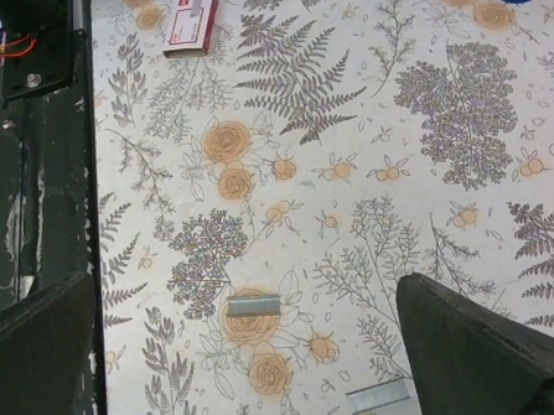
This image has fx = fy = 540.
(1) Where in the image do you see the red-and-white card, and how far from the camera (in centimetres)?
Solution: (189, 19), 49.0 centimetres
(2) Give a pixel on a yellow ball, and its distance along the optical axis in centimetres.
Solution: I can't see the yellow ball here.
